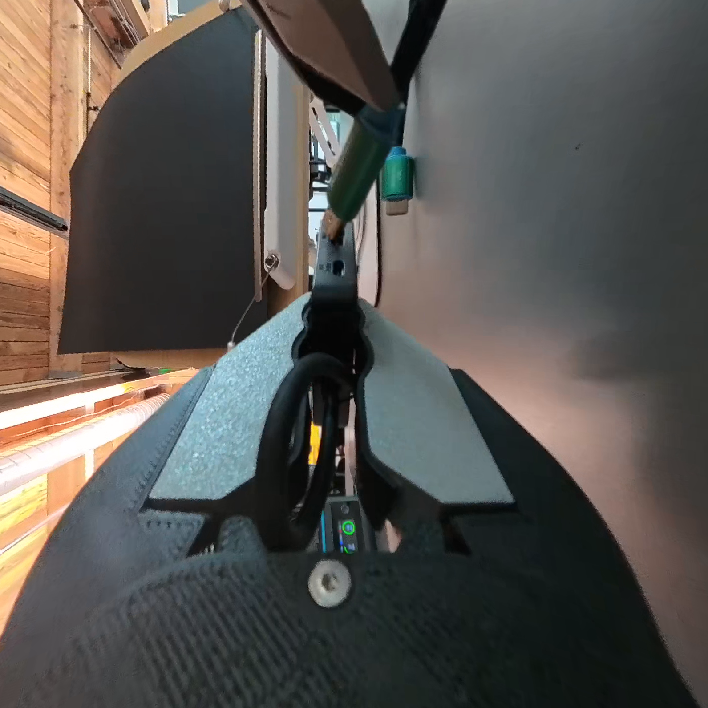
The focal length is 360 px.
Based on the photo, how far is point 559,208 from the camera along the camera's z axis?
0.101 metres

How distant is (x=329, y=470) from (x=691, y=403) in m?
0.075

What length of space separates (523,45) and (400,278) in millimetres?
155

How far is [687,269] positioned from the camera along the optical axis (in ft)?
0.229

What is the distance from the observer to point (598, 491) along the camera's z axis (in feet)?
0.307

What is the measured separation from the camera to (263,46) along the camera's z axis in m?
0.265

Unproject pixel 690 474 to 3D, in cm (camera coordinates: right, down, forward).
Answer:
(6.2, 2.2, 7.2)

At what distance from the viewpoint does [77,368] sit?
364.1 centimetres

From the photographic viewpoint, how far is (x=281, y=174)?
25.5 centimetres

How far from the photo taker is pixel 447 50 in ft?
0.548

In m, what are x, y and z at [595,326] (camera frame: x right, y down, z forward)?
(0.058, -0.007, 0.091)

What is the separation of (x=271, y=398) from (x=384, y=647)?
0.170ft

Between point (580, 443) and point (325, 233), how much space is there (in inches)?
3.88

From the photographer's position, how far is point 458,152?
0.160 m

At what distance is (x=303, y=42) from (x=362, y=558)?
10.5 cm

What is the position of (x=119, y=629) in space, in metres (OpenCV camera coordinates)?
(-0.030, 0.035, 0.046)

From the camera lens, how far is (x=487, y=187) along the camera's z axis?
13.7cm

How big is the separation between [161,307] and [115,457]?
284 mm
